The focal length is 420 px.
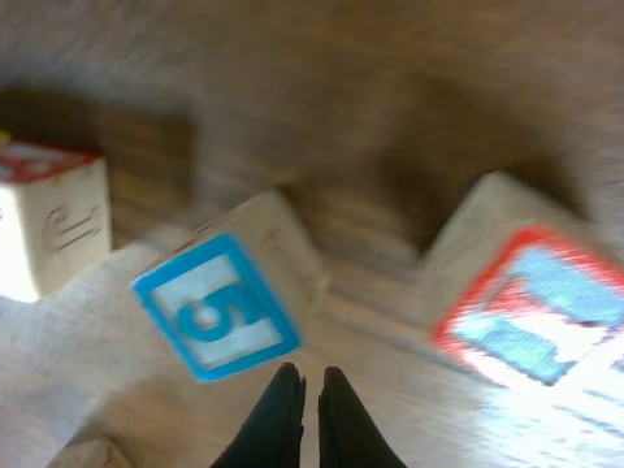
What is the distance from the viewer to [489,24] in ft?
0.278

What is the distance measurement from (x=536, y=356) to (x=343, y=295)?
0.167ft

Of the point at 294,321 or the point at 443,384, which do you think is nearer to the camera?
the point at 294,321

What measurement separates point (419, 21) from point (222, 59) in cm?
4.5

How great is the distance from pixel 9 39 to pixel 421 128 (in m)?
0.108

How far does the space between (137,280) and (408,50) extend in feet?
0.249

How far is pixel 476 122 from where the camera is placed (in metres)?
0.092

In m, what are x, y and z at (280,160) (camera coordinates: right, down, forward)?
(-0.008, -0.018, 0.105)

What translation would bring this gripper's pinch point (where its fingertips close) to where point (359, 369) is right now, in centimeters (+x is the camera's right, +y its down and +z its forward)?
(1.5, 0.5, 3.0)

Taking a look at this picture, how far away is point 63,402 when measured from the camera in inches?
6.35

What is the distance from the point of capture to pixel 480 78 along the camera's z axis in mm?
89

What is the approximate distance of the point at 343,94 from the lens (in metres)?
0.096

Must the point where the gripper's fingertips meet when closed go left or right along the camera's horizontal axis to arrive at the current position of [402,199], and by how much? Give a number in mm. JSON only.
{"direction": "right", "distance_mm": 23}

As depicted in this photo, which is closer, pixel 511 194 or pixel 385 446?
pixel 385 446

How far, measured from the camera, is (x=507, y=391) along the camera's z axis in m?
0.116

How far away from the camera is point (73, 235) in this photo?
108 mm

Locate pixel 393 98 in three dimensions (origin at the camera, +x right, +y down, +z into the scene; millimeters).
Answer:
(18, -30, 94)

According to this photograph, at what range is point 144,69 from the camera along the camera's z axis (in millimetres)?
104

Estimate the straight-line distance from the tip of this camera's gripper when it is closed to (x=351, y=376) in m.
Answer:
0.035

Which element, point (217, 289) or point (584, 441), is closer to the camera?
point (217, 289)

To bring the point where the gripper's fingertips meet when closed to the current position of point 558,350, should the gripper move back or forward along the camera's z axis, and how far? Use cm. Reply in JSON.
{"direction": "back", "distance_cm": 1.9}

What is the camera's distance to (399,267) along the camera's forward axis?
0.358 ft

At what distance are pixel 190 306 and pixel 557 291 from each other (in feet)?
0.228

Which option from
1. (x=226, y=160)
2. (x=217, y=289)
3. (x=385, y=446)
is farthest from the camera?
(x=226, y=160)

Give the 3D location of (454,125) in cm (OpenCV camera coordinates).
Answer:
(3.2, -2.4, 9.4)

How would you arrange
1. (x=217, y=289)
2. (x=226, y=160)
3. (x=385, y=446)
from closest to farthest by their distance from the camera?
(x=385, y=446) → (x=217, y=289) → (x=226, y=160)

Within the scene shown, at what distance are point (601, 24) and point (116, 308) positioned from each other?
14.7cm
